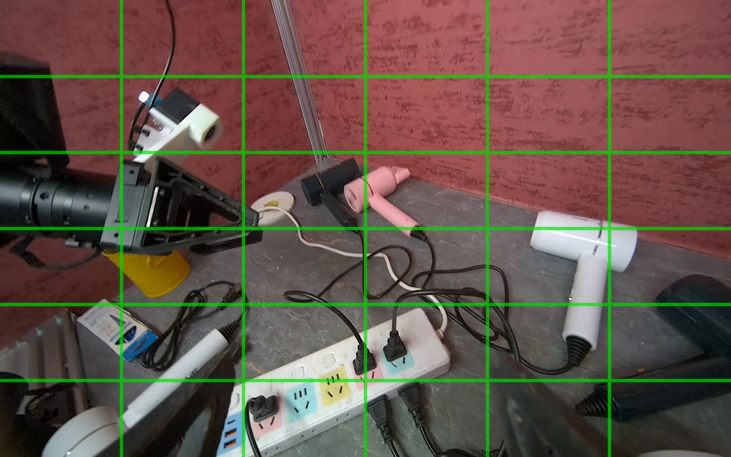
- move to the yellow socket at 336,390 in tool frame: 31 mm left, 217 mm down, 130 mm forward
